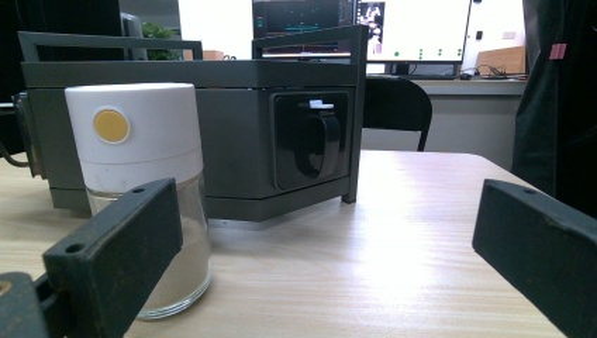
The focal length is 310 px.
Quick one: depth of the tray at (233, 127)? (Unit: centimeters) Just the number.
23.7
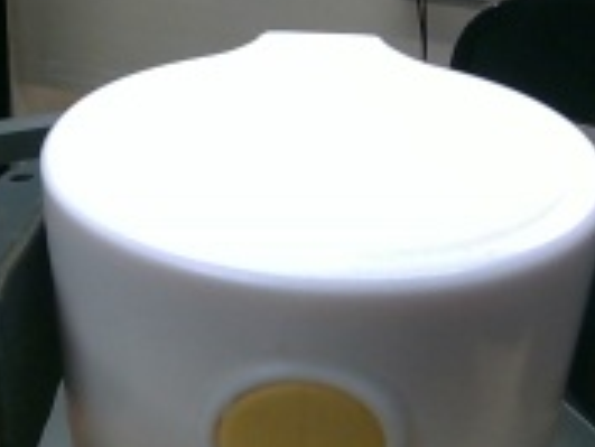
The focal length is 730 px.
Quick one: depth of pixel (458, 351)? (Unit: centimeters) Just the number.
6.5
